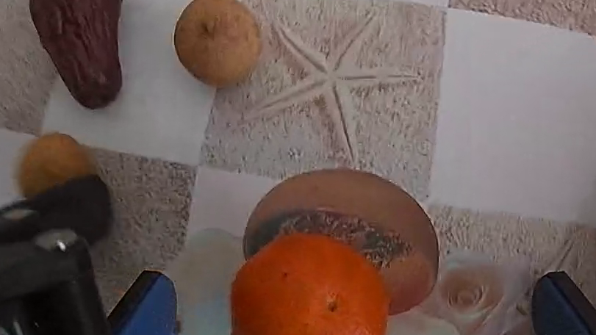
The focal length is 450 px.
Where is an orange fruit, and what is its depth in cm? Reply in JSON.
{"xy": [309, 303], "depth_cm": 9.0}
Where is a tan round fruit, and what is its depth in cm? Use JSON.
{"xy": [215, 34], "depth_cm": 11.4}
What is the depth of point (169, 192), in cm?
12.7
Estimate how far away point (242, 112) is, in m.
0.131
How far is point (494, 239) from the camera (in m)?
0.119
